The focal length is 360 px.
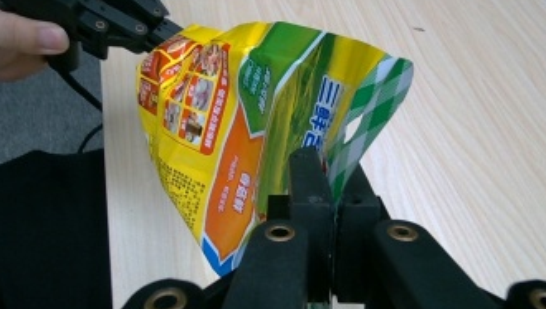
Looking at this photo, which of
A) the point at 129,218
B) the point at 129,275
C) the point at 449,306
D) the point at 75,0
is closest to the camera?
the point at 449,306

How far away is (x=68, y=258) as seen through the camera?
37.0 cm

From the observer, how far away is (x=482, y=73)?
0.415 meters

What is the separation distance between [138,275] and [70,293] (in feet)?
0.384

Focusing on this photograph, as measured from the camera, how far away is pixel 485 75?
0.414 metres

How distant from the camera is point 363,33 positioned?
0.436 m

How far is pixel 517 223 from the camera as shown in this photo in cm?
32.9

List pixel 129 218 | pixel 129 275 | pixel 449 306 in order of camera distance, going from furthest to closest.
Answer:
pixel 129 218
pixel 129 275
pixel 449 306

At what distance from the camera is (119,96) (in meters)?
0.377

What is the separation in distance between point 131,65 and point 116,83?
0.027m

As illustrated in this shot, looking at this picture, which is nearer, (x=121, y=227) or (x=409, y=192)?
(x=121, y=227)

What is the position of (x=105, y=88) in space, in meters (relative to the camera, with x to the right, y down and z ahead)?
(-0.174, -0.069, 0.380)

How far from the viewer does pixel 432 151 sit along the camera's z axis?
361 millimetres

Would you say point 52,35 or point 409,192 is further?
point 409,192

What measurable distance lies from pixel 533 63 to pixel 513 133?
11.9 centimetres

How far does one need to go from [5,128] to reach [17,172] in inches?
32.20

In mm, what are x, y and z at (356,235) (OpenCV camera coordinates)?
(19, 18, 79)

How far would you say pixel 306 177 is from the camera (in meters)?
0.090

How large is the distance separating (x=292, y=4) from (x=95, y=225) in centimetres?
34.8

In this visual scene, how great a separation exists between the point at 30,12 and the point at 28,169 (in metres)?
0.257

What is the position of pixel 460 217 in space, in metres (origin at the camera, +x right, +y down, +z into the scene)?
(0.176, 0.059, 0.329)

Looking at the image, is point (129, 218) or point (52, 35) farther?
point (129, 218)

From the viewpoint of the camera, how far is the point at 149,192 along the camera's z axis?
1.079ft
